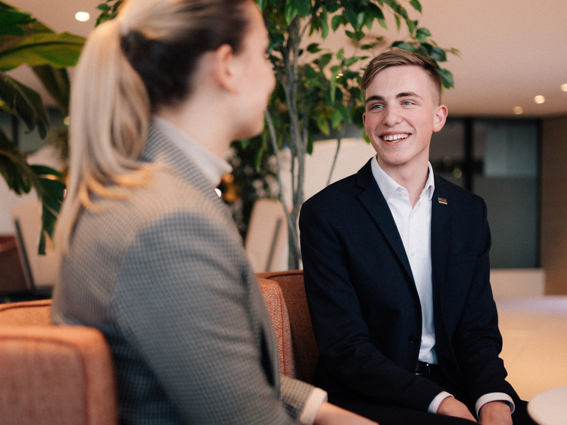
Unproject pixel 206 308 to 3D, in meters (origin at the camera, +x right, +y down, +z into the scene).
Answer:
(-0.09, 0.11, 0.59)

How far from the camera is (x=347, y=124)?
2.07 metres

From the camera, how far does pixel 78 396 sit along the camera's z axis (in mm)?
643

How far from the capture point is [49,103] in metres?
8.41

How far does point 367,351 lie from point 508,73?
6063 millimetres

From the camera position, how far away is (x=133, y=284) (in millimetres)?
582

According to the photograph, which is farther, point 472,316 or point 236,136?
point 472,316

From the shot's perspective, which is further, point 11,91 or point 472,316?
point 11,91

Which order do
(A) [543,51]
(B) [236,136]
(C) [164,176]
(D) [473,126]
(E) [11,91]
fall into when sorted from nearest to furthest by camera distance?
(C) [164,176] → (B) [236,136] → (E) [11,91] → (A) [543,51] → (D) [473,126]

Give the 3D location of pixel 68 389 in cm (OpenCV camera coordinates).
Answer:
(-28, 23, 64)

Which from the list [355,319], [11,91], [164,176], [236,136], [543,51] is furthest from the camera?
[543,51]

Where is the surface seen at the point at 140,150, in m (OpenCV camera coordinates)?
(-0.20, -0.09, 0.69)

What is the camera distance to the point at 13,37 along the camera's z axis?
1.93 m

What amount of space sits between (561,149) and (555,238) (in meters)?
1.64

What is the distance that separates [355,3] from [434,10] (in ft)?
9.94

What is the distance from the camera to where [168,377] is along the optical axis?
0.58 metres

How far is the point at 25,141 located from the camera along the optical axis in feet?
27.8

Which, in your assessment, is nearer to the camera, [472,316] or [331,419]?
[331,419]

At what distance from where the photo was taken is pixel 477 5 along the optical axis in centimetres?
423

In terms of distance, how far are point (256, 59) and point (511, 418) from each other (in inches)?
40.1

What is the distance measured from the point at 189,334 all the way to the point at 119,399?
7.6 inches

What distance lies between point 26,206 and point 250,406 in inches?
211

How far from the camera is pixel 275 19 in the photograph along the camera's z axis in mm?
1911
